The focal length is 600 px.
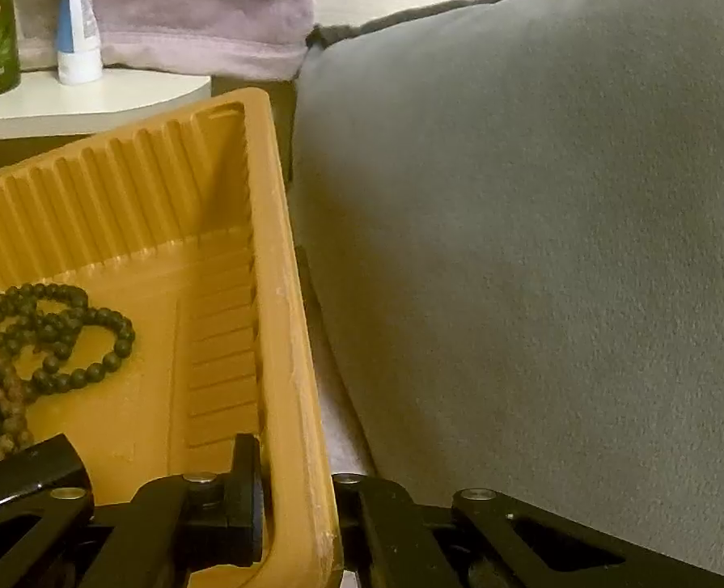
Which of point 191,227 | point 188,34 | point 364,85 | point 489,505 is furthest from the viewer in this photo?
point 188,34

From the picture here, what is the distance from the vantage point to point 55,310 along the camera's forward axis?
0.911ft

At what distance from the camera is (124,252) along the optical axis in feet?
1.02

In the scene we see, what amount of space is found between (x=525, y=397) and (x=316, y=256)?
14.1 centimetres

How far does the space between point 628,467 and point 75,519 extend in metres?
0.15

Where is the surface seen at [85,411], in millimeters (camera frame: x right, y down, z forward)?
(-112, 48, 226)

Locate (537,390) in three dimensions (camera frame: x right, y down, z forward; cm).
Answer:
(5.5, 3.0, 18.2)

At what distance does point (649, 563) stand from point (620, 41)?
15.8 centimetres

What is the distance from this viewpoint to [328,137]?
285mm

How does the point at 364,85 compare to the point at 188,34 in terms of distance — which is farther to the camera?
the point at 188,34

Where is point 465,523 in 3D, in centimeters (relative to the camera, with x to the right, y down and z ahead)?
(1.5, 3.2, 8.1)

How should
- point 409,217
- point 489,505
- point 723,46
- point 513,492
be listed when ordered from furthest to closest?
point 409,217 → point 513,492 → point 723,46 → point 489,505

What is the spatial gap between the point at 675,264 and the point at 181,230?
24.3cm

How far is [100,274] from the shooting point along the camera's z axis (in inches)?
11.96

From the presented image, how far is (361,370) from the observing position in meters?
0.26

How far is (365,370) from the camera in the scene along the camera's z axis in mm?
253

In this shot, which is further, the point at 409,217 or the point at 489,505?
the point at 409,217

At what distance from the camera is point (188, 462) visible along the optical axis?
0.18 m

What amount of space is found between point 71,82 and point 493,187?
0.27 m

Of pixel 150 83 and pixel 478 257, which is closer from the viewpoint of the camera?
pixel 478 257

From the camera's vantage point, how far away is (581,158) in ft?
0.58

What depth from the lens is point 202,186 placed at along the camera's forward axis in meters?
0.30

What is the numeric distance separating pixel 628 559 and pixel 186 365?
202 millimetres
